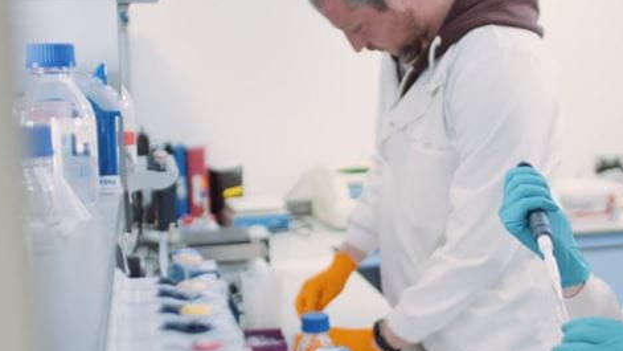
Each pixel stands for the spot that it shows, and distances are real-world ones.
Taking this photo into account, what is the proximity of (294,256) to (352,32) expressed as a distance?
1.07 meters

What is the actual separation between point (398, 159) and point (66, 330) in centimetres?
164

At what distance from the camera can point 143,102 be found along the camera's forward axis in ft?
11.6

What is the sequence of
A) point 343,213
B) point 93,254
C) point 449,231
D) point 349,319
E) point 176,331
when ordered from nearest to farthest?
1. point 176,331
2. point 93,254
3. point 449,231
4. point 349,319
5. point 343,213

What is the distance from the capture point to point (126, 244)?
1494 mm

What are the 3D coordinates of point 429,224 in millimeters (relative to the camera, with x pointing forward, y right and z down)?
(2032, 278, 115)

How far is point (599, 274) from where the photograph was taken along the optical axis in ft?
10.3

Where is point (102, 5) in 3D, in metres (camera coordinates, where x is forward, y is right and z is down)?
(1.91, -0.45, -0.37)

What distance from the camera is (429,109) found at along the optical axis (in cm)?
201

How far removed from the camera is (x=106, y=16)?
1.90 m

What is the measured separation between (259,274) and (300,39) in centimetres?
177

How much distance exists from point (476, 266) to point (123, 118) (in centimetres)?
80

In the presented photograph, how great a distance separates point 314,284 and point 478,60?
0.75 m

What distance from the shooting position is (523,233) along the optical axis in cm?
152

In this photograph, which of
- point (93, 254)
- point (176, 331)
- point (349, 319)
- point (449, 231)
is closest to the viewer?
point (176, 331)

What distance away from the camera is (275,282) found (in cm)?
208

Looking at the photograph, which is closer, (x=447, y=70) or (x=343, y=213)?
(x=447, y=70)

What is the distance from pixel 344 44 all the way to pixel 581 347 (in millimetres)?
2648

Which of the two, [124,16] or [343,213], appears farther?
[343,213]

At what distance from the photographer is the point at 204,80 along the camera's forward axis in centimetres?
358

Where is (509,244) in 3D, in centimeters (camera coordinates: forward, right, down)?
(186, 43, 15)

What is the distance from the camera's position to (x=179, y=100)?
3563 mm

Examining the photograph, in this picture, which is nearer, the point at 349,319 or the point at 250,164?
the point at 349,319
